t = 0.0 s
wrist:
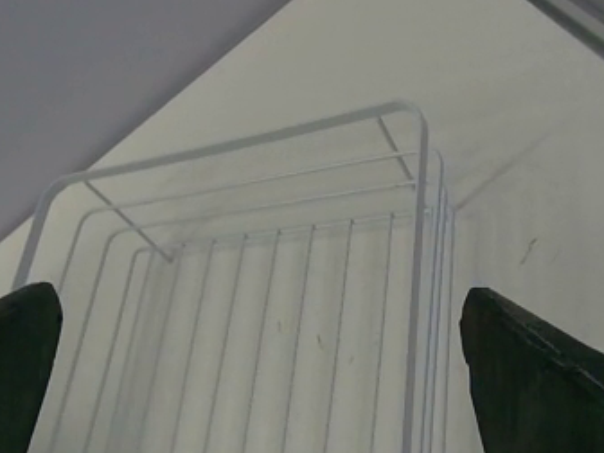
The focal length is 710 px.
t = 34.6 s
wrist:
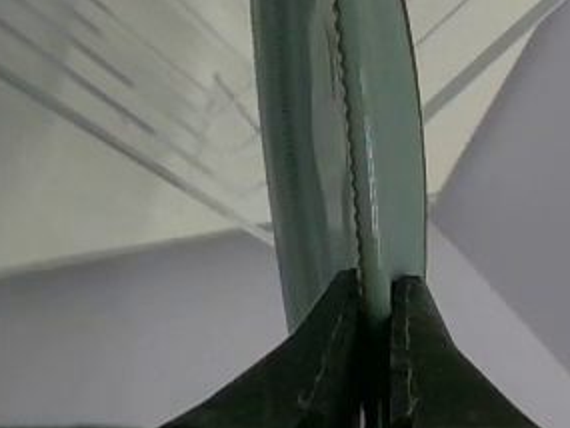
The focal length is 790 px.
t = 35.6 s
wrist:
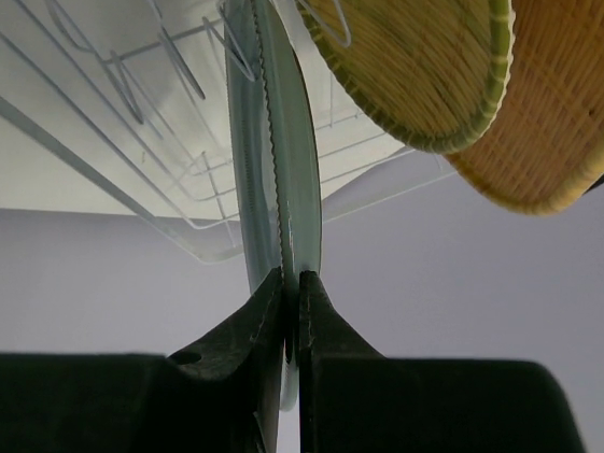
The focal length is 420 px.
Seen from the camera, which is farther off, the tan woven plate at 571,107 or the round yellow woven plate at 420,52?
round yellow woven plate
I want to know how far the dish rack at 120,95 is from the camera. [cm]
33.2
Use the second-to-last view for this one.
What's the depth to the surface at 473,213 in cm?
73.1
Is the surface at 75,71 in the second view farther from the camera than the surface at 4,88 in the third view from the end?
No
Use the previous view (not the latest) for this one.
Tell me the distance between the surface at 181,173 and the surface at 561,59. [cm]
32.7
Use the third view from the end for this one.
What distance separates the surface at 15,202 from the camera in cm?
70.1
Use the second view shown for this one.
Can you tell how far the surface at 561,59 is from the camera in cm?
63.2
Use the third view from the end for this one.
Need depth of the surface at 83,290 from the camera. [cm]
62.5
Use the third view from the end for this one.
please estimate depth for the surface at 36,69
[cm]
61.1
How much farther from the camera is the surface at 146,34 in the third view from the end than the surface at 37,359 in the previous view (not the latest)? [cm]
8.7
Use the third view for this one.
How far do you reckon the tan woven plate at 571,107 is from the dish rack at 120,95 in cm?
30.6
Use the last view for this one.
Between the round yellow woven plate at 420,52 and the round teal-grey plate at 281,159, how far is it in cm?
12.5
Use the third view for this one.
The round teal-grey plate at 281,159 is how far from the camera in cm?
13.1
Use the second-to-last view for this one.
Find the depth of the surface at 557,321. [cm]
66.9
